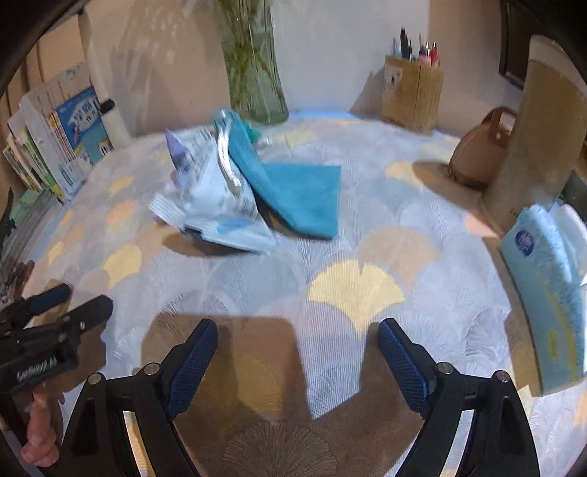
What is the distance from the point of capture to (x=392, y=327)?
0.327 feet

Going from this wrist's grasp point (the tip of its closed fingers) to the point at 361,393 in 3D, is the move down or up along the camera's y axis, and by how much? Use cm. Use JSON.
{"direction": "down", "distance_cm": 3.1}

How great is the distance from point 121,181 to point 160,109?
22.3 cm

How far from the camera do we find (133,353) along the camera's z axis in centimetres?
11.3

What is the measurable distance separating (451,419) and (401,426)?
0.055 meters

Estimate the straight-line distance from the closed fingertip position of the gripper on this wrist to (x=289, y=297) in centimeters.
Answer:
1.5

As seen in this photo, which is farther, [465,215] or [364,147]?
[364,147]

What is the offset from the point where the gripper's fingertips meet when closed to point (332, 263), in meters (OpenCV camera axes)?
(0.022, -0.034, 0.015)

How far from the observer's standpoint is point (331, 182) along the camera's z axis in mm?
188

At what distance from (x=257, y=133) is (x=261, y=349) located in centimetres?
22.5

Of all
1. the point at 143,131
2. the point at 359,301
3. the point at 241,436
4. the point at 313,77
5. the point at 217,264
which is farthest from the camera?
the point at 143,131

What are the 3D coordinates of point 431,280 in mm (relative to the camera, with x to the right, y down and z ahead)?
(89, 13, 128)

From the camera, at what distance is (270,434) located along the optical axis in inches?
3.45

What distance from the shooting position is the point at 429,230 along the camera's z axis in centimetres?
15.3

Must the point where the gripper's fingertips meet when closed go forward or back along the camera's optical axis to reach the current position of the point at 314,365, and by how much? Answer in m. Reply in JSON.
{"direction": "back", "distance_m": 0.021}

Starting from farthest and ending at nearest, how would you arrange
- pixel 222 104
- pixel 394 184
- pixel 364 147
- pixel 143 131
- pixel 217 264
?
1. pixel 143 131
2. pixel 222 104
3. pixel 364 147
4. pixel 394 184
5. pixel 217 264

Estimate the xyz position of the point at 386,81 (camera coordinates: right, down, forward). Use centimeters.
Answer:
(13.7, -27.0, 24.1)

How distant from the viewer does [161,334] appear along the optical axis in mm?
122

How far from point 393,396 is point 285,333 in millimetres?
69

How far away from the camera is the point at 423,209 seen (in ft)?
0.545

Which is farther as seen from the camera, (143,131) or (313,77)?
(143,131)

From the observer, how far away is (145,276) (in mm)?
150

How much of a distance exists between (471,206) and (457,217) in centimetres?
3.4

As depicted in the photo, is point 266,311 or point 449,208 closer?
point 266,311

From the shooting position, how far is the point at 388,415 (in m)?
0.087

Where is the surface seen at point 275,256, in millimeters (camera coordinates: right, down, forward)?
(-13, -2, 150)
